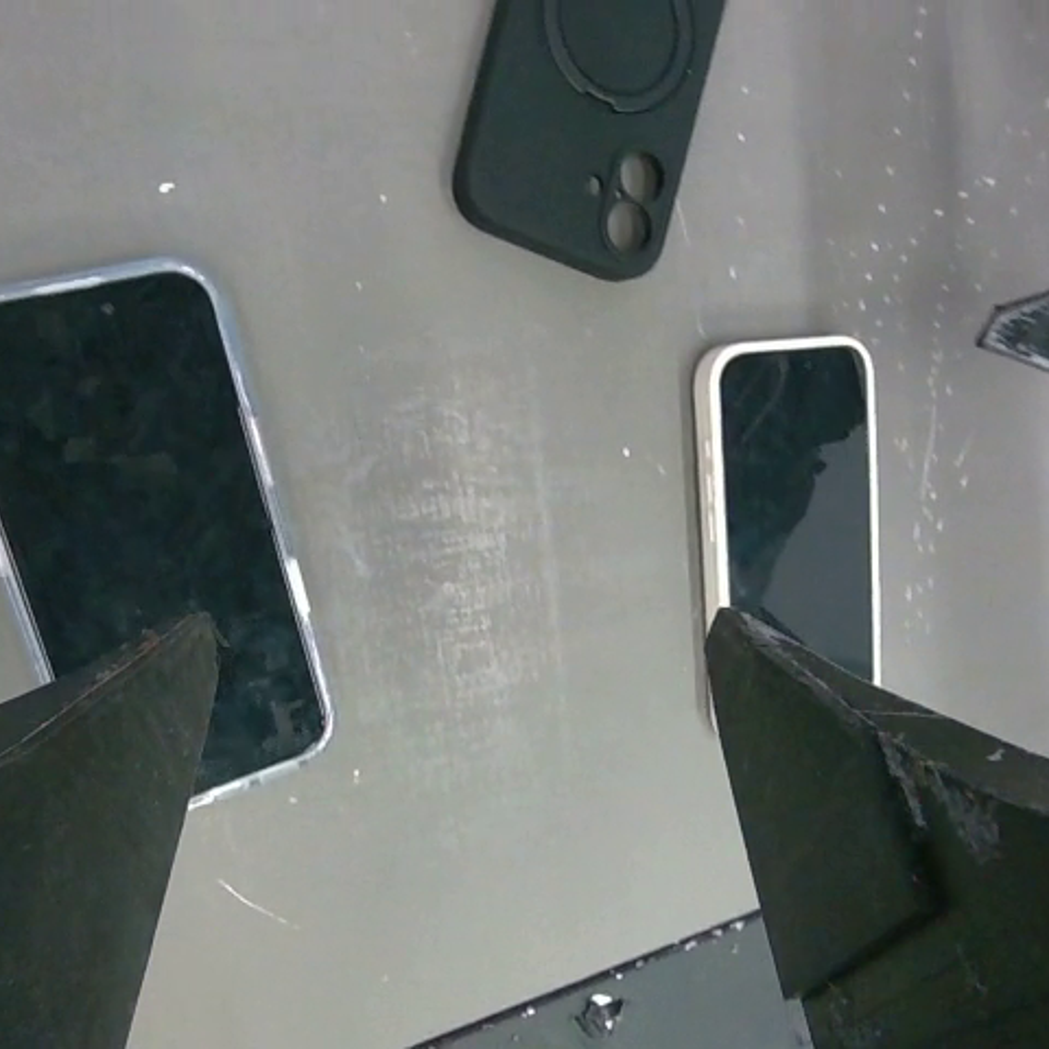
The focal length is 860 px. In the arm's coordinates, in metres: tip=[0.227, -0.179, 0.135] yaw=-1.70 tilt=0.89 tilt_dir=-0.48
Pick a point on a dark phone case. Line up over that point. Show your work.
Dark phone case: at (588, 81)
Going straight down, the gripper lands at: (308, 568)
Gap right in the image ≈ 0.088 m
Gap up in the image ≈ 0.153 m
Image right, in the arm's axes = (cos(yaw), sin(yaw)) = (cos(-1.70), sin(-1.70)) = (-0.129, -0.992)
Image up, in the arm's axes = (-sin(yaw), cos(yaw)) = (0.992, -0.129)
Move = gap right × image right + gap up × image up = 0.088 × (-0.129, -0.992) + 0.153 × (0.992, -0.129) = (0.140, -0.107) m
Goal = tip + move = (0.227, -0.179) + (0.140, -0.107) = (0.367, -0.286) m
Length of the move = √(0.140² + (-0.107)²) = 0.176 m
Already lined up (within 0.02 m)? 0.176 ≥ 0.02, so no
